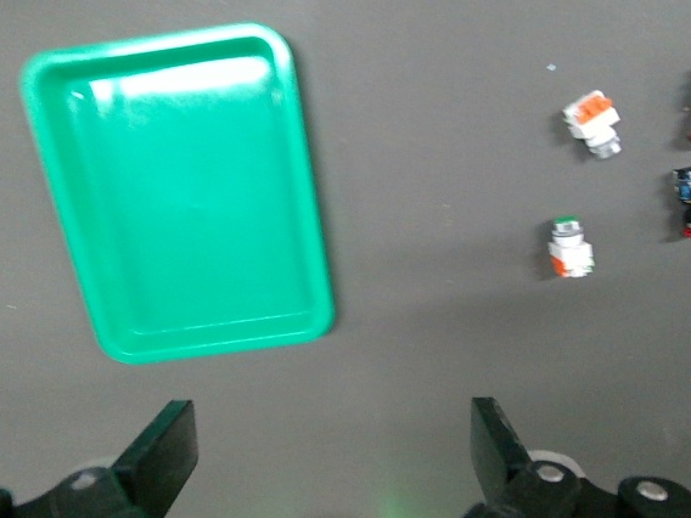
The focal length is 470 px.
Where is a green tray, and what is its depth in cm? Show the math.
Location: (180, 186)
Opposite edges: (151, 37), (205, 355)
Size in the image = √((205 − 151)² + (355 − 37)²) = 323 px
True size ≈ 33.2 cm
Distance from the camera = focal length × true size ÷ size in the image = 470 × 33.2 ÷ 323 = 48.3 cm
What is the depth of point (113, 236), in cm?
51.7
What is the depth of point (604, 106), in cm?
46.5
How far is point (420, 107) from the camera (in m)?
0.491
